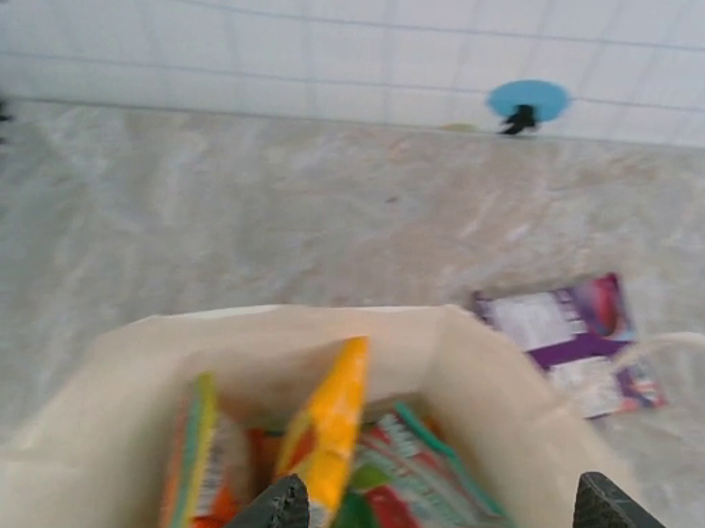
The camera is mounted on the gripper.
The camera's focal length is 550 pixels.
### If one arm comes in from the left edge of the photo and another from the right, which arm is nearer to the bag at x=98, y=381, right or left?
Left.

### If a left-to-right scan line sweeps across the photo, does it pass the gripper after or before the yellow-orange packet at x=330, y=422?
After.

